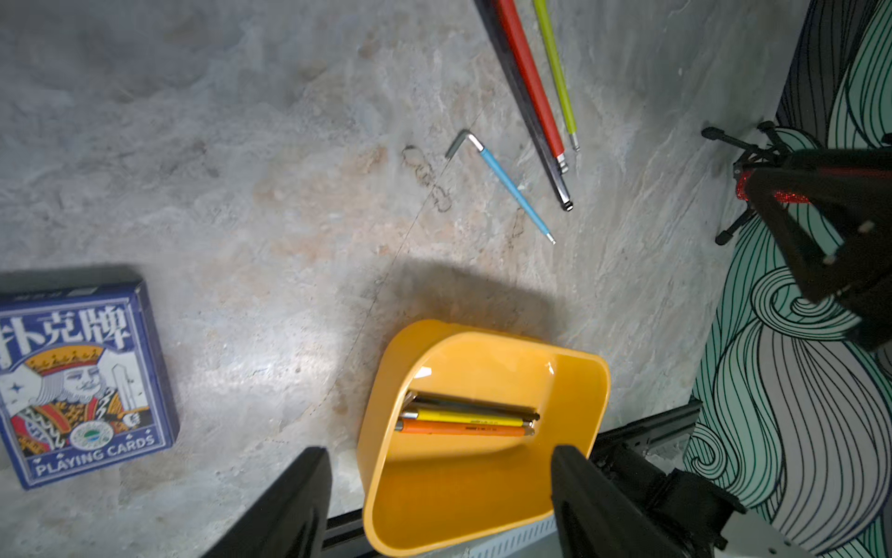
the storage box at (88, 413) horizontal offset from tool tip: 18.0 centimetres left
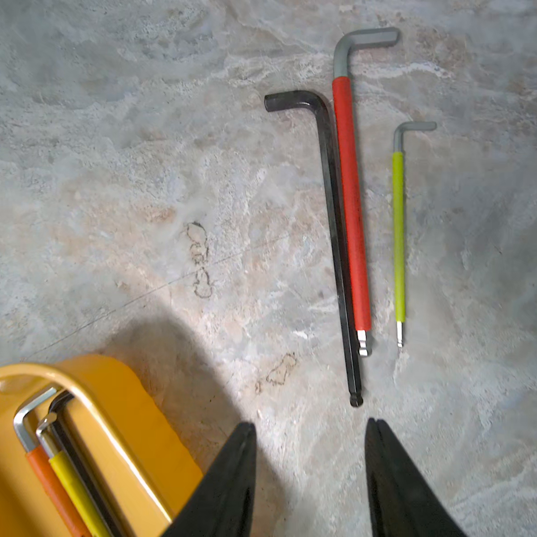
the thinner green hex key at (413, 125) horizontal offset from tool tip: 8.2 centimetres right
